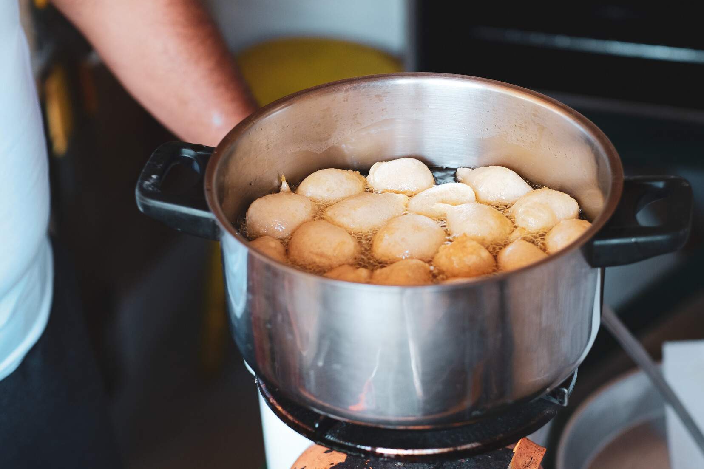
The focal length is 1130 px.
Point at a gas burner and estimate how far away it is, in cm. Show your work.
Pixel: (419, 439)
Edge pixels: (287, 425), (564, 405)
Span in the image = sqrt((564 - 287)^2 + (425 - 405)^2) = 278 px
Physical span: about 16.3 cm
Distance from the camera = focal length * physical span / span in the image = 1130 * 16.3 / 278 = 66.3 cm
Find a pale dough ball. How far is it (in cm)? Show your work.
Pixel: (367, 210)
Edge pixels: (326, 218), (407, 203)
Span in the image = sqrt((407 - 326)^2 + (218 - 203)^2) = 82 px
Physical span: about 5.5 cm
Distance from the camera = focal length * physical span / span in the image = 1130 * 5.5 / 82 = 75.8 cm
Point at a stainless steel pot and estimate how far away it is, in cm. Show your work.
Pixel: (414, 322)
Edge pixels: (140, 208), (675, 249)
Span in the image = sqrt((675 - 140)^2 + (249 - 208)^2) = 537 px
Physical span: about 30.3 cm
Distance from the camera = focal length * physical span / span in the image = 1130 * 30.3 / 537 = 63.8 cm
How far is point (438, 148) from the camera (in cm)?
79.9
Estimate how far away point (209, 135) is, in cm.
94.5
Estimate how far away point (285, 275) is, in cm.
59.3
